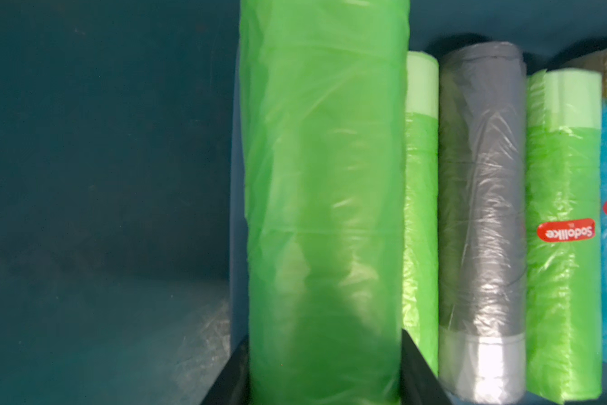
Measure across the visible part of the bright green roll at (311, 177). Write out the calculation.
True span ≈ 4.1 cm
Opposite edges: (244, 176), (404, 180)
Apparent span = √((404 − 244)² + (180 − 176)²) = 160 px
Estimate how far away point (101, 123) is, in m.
0.16
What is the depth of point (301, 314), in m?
0.07
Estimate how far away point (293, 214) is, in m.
0.07
